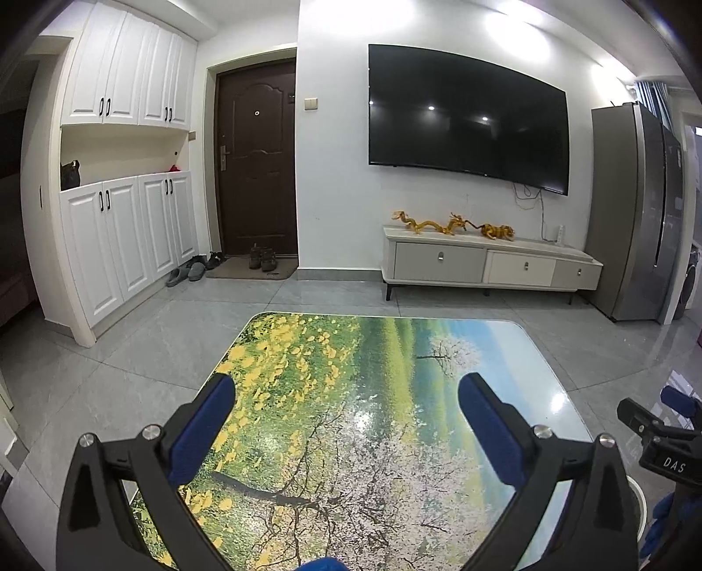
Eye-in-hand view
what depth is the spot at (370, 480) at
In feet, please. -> About 0.8 feet.
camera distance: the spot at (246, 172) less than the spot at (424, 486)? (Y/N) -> N.
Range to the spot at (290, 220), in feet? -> About 7.9 feet.
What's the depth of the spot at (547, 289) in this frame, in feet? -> About 5.2 feet.
